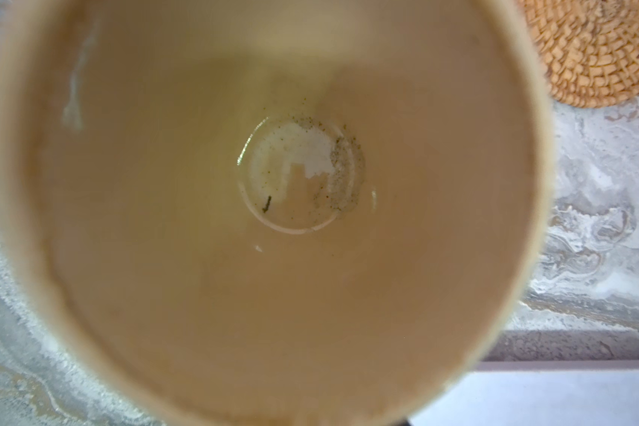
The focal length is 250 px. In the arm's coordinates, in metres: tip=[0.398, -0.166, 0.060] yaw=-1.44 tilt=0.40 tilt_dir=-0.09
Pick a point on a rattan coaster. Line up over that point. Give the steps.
Rattan coaster: at (603, 26)
Where the gripper would land: (309, 287)
Offset right in the image ~ 0.156 m
Offset up in the image ~ 0.130 m
Image right, in the arm's axes = (cos(yaw), sin(yaw)) = (cos(-1.44), sin(-1.44)) = (0.130, -0.991)
Image up, in the arm's axes = (-sin(yaw), cos(yaw)) = (0.991, 0.130)
Move = offset right * image right + offset up * image up = 0.156 * (0.130, -0.991) + 0.130 * (0.991, 0.130) = (0.149, -0.138) m
Target = tip + move = (0.398, -0.166) + (0.149, -0.138) = (0.547, -0.304) m
Length of the move = sqrt(0.149**2 + (-0.138)**2) = 0.203 m
Lined up already (within 0.02 m)? 0.203 >= 0.02, so no
